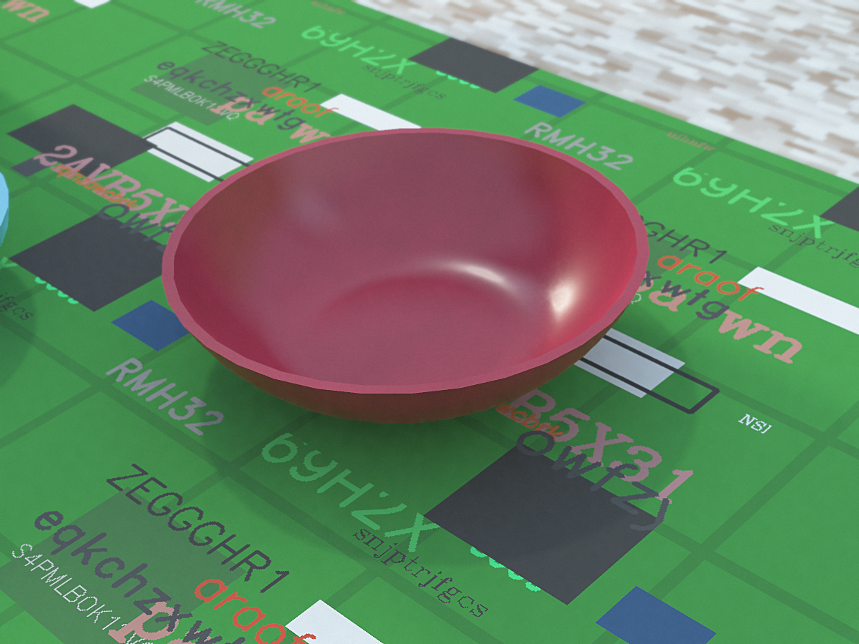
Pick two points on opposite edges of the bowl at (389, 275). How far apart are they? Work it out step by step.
Actual size ≈ 12.0 cm
Endpoints: (162, 280), (645, 270)
Apparent size = √((645 − 162)² + (280 − 270)²) = 483 px
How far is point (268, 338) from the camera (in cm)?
39.9
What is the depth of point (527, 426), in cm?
37.5
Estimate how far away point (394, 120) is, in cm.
51.0
